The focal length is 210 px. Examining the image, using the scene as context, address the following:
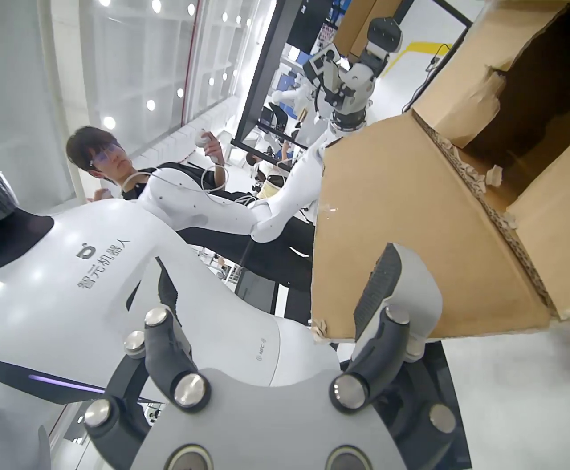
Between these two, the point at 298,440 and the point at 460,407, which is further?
the point at 460,407

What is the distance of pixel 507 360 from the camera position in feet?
0.684

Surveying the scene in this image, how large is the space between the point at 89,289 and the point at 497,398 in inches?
18.27

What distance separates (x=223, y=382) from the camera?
59 millimetres

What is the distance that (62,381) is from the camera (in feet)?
0.713

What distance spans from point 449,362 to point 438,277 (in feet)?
0.713

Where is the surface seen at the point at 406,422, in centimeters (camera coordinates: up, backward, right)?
(-6.0, -6.4, 3.9)

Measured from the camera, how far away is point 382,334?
0.070 meters

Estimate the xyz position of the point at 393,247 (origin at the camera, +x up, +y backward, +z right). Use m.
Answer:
(-0.007, -0.094, 0.048)

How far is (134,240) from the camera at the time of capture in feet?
1.013

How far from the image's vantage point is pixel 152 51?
349.0 centimetres

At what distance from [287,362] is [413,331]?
378 millimetres

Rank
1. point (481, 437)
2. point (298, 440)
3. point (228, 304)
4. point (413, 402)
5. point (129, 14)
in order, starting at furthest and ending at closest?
1. point (129, 14)
2. point (228, 304)
3. point (481, 437)
4. point (413, 402)
5. point (298, 440)

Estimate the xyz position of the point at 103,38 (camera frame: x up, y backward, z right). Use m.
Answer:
(2.723, -2.701, -2.511)

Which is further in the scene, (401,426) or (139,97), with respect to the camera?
(139,97)

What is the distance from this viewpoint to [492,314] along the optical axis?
0.355 ft

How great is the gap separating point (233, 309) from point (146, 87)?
4.989 meters

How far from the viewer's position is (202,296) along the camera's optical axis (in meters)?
0.365

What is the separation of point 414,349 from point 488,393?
25.6cm

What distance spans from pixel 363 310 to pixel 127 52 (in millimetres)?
4835

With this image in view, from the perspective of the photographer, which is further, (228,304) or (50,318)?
(228,304)

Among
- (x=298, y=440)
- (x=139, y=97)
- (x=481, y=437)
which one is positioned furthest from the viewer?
(x=139, y=97)

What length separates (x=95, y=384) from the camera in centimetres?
23.2
